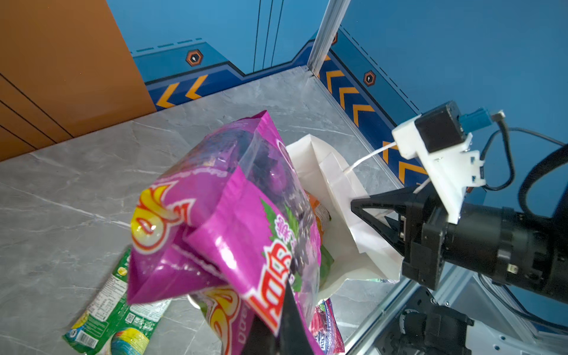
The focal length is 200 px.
From the viewpoint of this photo, point 339,51 is 69.7 cm away.
The vector from point 339,51 to point 445,308 has a length of 72.2 cm.
Point 445,308 lies at roughly 38.5 cm from the camera.
Point 365,38 lies at roughly 60.5 cm from the camera.
From the viewpoint of this photo, point 474,311 is 52.3 cm away.
Out of point 391,24 and point 369,111, closest to the camera is point 391,24.
